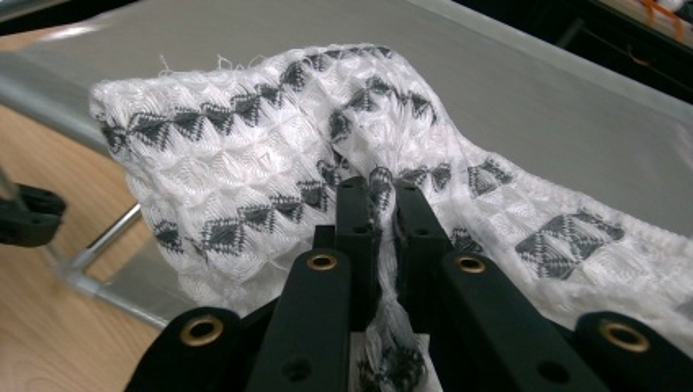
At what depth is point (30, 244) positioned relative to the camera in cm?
20.2

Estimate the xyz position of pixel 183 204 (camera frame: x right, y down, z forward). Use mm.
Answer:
(-52, 3, 113)

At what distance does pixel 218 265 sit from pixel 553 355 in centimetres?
8.9

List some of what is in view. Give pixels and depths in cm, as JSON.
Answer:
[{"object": "cloth", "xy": [270, 154], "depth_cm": 13.5}]

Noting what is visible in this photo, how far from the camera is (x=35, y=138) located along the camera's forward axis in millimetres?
328

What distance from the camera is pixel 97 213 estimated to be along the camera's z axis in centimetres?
29.8

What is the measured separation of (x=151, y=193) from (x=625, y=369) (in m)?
0.126

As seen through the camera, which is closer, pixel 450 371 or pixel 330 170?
pixel 450 371

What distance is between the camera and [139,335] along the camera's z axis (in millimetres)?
250

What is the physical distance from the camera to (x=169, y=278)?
28.0cm

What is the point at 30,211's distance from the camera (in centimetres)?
20.0

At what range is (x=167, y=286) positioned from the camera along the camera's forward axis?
276mm

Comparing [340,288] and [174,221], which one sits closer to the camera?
[340,288]

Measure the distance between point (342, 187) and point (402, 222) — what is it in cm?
2.5

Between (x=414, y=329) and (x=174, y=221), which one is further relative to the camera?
(x=174, y=221)

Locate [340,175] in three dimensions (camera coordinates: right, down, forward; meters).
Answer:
(-0.002, -0.008, 0.135)

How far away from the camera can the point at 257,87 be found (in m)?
0.145

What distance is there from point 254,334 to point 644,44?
5.122 ft
